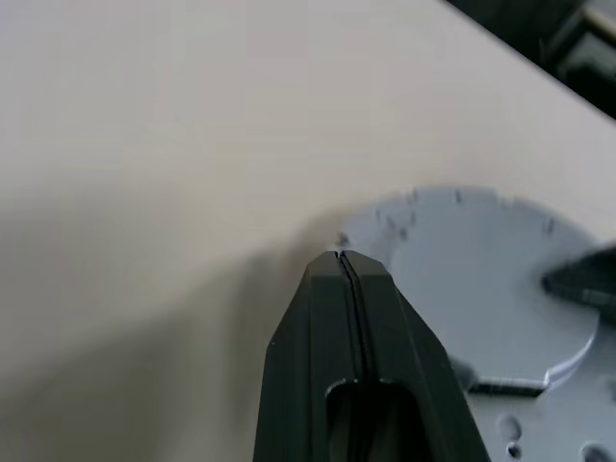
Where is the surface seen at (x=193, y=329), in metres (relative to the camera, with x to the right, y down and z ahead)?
(-0.035, 0.027, 0.114)

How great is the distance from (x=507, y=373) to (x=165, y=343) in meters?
0.088

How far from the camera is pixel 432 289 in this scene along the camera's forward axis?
101mm

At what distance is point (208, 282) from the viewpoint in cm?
12.6

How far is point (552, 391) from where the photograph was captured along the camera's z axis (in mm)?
85

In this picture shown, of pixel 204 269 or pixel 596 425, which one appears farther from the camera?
pixel 204 269

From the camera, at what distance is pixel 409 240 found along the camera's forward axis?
11.0 cm

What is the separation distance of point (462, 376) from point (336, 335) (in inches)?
1.58

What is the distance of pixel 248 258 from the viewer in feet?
0.450

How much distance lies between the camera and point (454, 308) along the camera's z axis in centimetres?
9.6

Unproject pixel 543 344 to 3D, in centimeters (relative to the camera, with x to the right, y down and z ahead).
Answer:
(5.5, 2.4, 8.9)

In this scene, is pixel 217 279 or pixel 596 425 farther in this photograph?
pixel 217 279

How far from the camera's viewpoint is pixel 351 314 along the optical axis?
6.7 centimetres

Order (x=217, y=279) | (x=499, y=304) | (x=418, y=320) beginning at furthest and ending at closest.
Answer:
(x=217, y=279)
(x=499, y=304)
(x=418, y=320)

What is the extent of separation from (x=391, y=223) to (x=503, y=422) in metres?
0.055

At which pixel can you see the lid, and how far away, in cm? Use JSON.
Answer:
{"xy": [480, 269], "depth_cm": 10.2}

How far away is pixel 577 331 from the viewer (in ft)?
0.306
